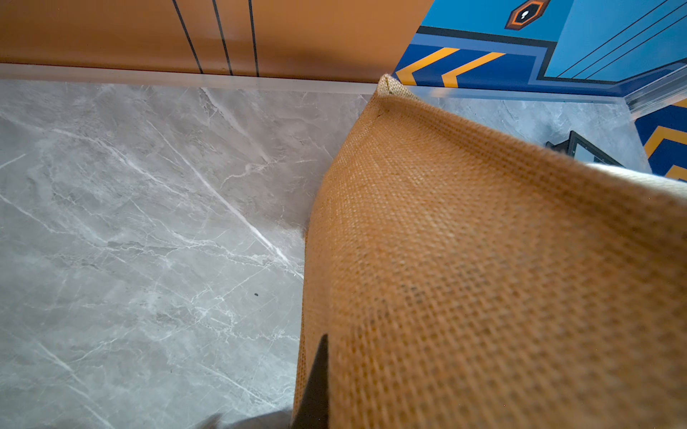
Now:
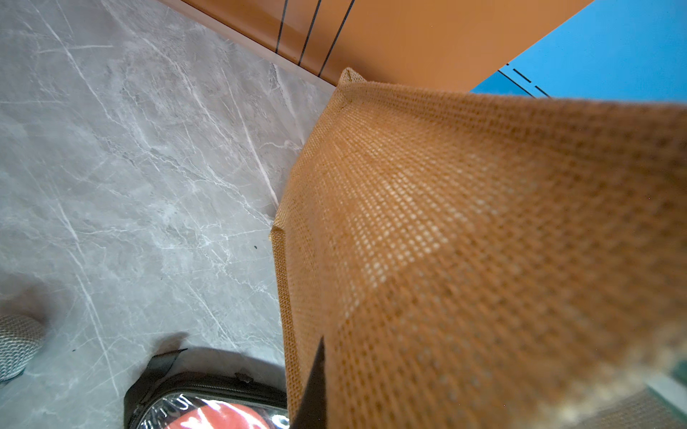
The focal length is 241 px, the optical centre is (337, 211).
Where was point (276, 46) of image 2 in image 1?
[198, 66]
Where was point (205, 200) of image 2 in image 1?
[184, 270]
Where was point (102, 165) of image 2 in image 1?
[65, 283]
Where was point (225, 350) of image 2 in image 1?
[265, 413]
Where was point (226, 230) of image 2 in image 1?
[218, 291]
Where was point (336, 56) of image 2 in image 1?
[267, 44]
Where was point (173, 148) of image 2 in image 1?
[130, 232]
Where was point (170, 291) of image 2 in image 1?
[185, 380]
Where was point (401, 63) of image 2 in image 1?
[336, 16]
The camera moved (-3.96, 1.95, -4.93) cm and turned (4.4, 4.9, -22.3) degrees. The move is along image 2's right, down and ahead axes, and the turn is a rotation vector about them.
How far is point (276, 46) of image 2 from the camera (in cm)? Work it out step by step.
Match in image 1: (198, 66)
Lens distortion: small, but non-square pixels can throw off triangulation
Estimated depth ≈ 36.4 cm
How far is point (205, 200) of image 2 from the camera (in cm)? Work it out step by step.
Match in image 1: (184, 270)
Lens distortion: small
Corrected for the turn = (184, 270) rotated by (-4.4, -4.9, 22.3) degrees = (136, 222)
Parallax in x = 136 - 205 = -69 px
Pixels from centre = 136 - 337 = -201 px
Depth = (focal length * move right - pixels from centre * move ahead) / parallax = (241 * (-3.96) - (-201) * (-4.93)) / (-69) = (-954.36 - 990.93) / (-69) = -1945.29 / (-69) = 28.2 cm
